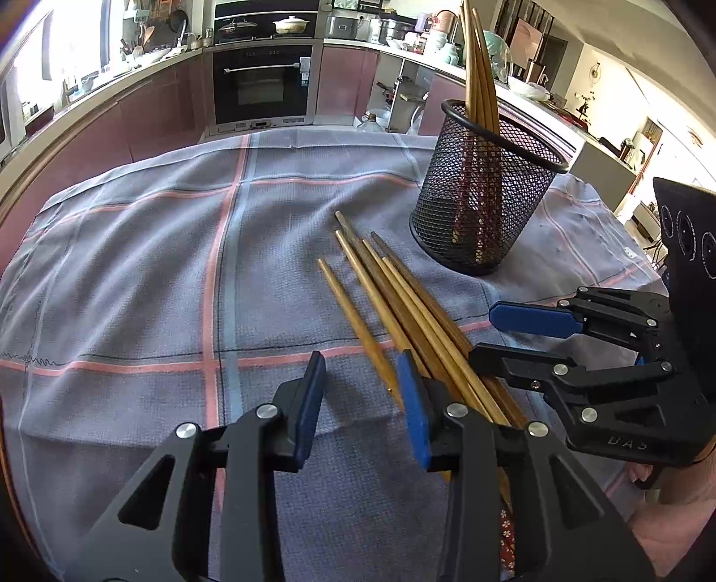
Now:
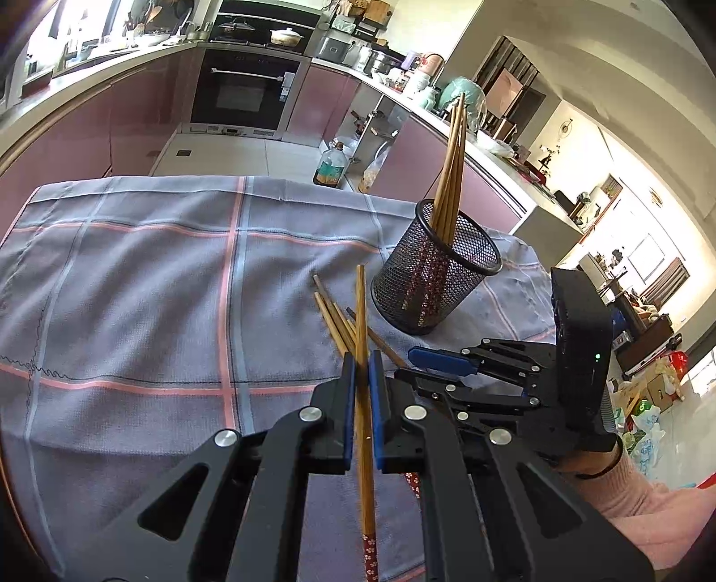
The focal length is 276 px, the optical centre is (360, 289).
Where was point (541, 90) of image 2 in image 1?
[561, 36]
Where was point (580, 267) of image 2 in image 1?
[635, 218]
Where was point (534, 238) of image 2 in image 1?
[590, 177]
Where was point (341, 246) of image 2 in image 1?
[366, 181]
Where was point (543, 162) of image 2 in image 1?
[580, 111]
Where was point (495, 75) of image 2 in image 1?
[513, 26]
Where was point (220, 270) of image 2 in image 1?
[215, 224]
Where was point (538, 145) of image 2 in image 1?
[572, 93]
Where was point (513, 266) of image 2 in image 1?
[574, 201]
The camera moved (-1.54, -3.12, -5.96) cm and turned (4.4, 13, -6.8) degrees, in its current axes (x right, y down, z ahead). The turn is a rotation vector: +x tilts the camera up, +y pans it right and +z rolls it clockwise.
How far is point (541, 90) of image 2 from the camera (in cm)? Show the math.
Same point in image 1: (561, 36)
Lens distortion: too large to triangulate
Estimated depth ≈ 272.2 cm
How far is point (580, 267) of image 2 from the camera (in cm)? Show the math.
Same point in image 1: (635, 218)
Lens distortion: too large to triangulate
Estimated depth ≈ 352.2 cm
